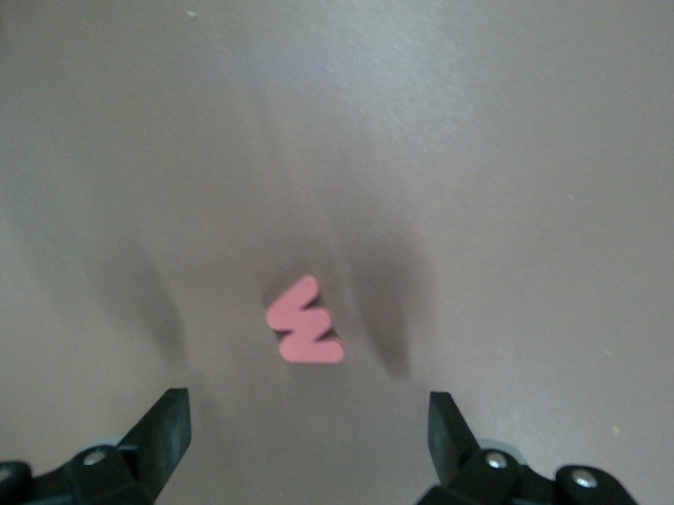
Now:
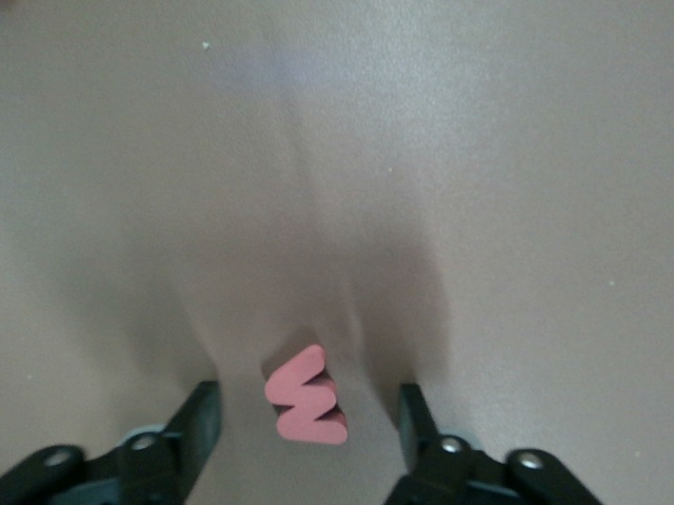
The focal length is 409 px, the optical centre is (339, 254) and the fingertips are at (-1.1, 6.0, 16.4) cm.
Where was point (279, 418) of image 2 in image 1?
[281, 342]
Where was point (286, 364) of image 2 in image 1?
[284, 294]
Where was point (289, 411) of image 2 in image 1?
[290, 336]
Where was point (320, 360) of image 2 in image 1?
[314, 287]
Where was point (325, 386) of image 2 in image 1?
[320, 310]
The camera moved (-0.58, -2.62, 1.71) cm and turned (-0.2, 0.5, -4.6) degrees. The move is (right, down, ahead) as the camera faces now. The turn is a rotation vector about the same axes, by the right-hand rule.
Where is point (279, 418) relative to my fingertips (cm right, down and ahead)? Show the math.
Match in image 1: (281, 342)
Lens distortion: small
Corrected for the turn = (281, 342) rotated by (0.2, -0.5, 4.6) degrees = (271, 336)
Parallax in y = 336 − 418 = -82 px
Pixels from centre = 336 − 254 = 82 px
Depth = (focal length × move down − pixels from centre × move ahead) ÷ parallax = (409 × (-2.62) − 82 × 1.71) ÷ (-82) = (-1071.58 − 140.22) ÷ (-82) = -1211.8 ÷ (-82) = 14.8 cm
Right of the camera = (x − centre x) × depth ÷ focal length = (279 − 339) × 14.8 ÷ 409 = -2.2 cm
Down from the camera = (y − centre y) × depth ÷ focal length = (418 − 254) × 14.8 ÷ 409 = 5.9 cm
Offset = (right, down, depth) − fingertips = (-2.2, 5.9, 14.8) − (-1.1, 6.0, 16.4) = (-1.1, -0.1, -1.6) cm
Would the fingertips close on that exact spot? yes
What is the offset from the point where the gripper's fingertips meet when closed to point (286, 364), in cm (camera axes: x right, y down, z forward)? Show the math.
Match in image 1: (284, 294)
Lens distortion: small
Corrected for the turn = (284, 294) rotated by (0.2, -0.5, 4.6) degrees = (277, 288)
Parallax in y = 288 − 364 = -76 px
Pixels from centre = 288 − 254 = 34 px
Depth = (focal length × move down − pixels from centre × move ahead) ÷ parallax = (409 × (-2.62) − 34 × 1.71) ÷ (-76) = (-1071.58 − 58.14) ÷ (-76) = -1129.72 ÷ (-76) = 14.9 cm
Right of the camera = (x − centre x) × depth ÷ focal length = (286 − 339) × 14.9 ÷ 409 = -1.9 cm
Down from the camera = (y − centre y) × depth ÷ focal length = (364 − 254) × 14.9 ÷ 409 = 4.0 cm
Offset = (right, down, depth) − fingertips = (-1.9, 4.0, 14.9) − (-1.1, 6.0, 16.4) = (-0.8, -2.0, -1.5) cm
Would the fingertips close on that exact spot? no
